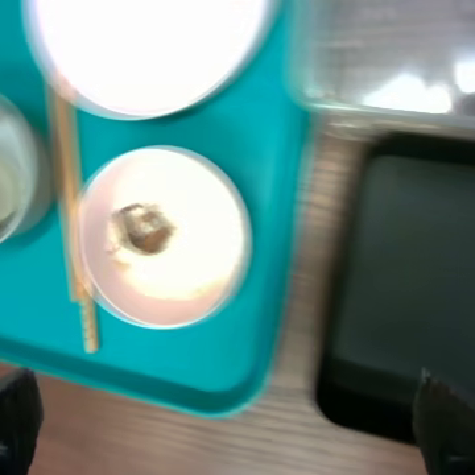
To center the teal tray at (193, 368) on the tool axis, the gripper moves 2.7 cm to the left and 16.3 cm down.
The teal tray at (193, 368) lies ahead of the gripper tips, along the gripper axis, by 19.0 cm.
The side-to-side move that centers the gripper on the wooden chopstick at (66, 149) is 13.1 cm to the left.
